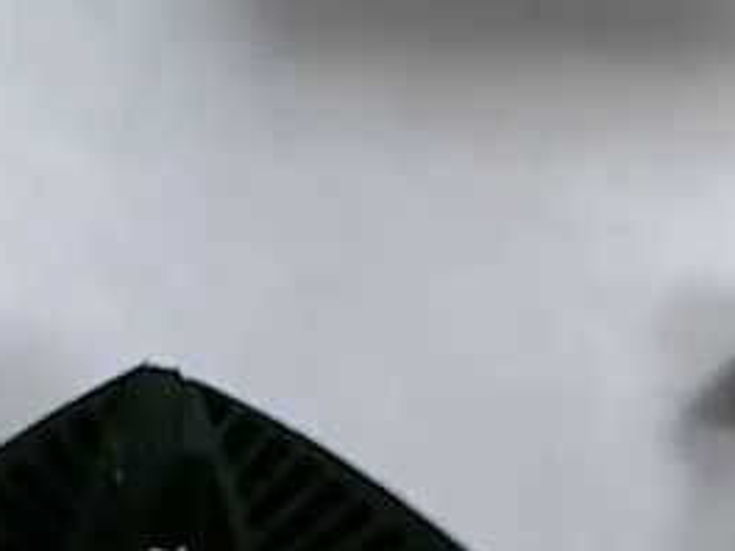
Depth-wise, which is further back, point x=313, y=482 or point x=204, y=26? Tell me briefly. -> Point x=204, y=26 is further away.
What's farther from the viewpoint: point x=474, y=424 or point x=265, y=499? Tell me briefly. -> Point x=474, y=424 is the farther one.
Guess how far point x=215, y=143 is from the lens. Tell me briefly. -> Roughly 6.7 inches.
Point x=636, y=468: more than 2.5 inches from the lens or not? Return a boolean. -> true
